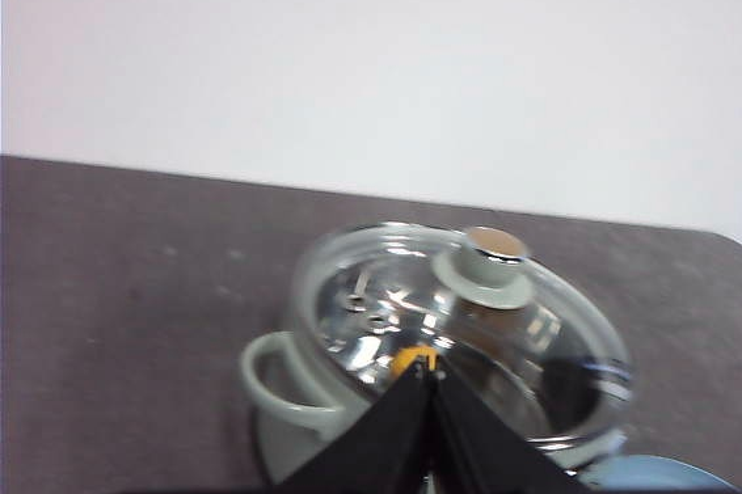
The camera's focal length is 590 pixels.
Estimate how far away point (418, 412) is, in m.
0.11
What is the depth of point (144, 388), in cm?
45.3
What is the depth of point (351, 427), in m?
0.10
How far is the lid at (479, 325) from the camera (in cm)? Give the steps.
Physical size ≈ 24.0 cm
Edge pixels: (297, 273), (630, 369)
Size in the image = √((630 − 297)² + (369 − 273)²) = 347 px
Depth = focal length × physical size ÷ size in the image = 590 × 24.0 ÷ 347 = 40.8 cm
